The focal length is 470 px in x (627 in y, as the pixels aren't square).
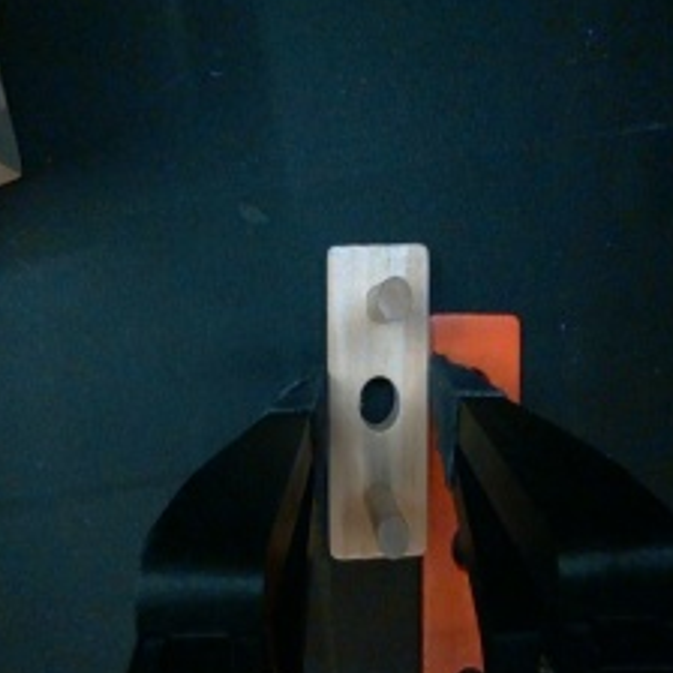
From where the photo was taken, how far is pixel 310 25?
0.151 m

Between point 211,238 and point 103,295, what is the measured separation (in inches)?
1.49

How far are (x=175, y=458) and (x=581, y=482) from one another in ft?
0.395

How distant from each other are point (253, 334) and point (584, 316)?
0.108m

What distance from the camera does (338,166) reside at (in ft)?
0.498

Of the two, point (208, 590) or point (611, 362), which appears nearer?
point (208, 590)

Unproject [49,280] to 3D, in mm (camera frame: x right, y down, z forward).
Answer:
(-93, -13, 153)

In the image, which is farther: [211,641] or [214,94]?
[214,94]

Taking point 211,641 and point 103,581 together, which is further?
point 103,581

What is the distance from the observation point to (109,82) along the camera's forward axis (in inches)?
5.96

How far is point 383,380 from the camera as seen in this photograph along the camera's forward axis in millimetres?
151

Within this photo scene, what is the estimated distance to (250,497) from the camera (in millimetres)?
90

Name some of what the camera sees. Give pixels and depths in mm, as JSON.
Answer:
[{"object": "pale holed strip", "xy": [377, 362], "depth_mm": 147}]

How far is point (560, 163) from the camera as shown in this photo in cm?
15.2

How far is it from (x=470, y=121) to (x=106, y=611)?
0.170m

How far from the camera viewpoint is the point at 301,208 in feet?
0.500

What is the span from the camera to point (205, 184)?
0.152m

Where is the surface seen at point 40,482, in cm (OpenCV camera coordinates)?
(-9.8, 3.6, 15.5)
